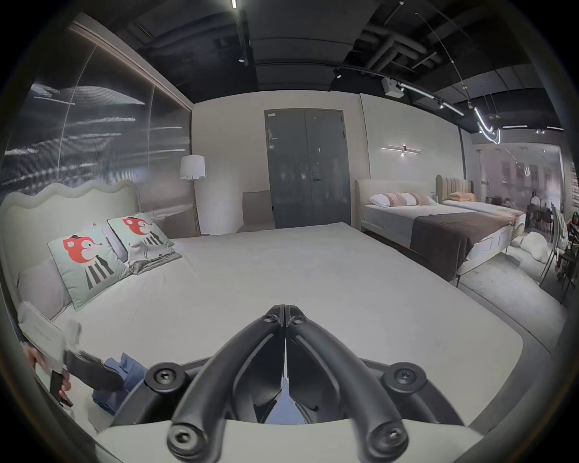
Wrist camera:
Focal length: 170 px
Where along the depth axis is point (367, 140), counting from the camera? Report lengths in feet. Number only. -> 9.0
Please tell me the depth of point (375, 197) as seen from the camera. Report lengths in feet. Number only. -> 8.5
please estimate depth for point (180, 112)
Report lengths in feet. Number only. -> 6.6
